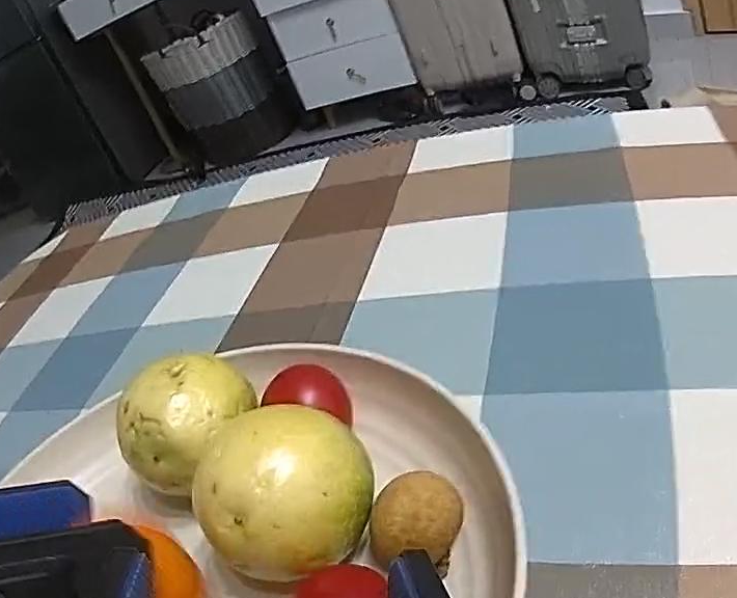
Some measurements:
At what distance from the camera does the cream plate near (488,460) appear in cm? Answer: 16.7
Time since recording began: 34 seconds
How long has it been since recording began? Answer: 34 seconds
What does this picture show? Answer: A gripper reaches over a pale plate of round fruit-like items on a checkered tablecloth, with drawers, a basket and suitcases in the background.
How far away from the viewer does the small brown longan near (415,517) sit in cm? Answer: 15.8
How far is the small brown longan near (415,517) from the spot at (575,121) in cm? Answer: 31.9
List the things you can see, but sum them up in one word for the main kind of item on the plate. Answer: Fruit
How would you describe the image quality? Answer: Fairly clear, slightly soft
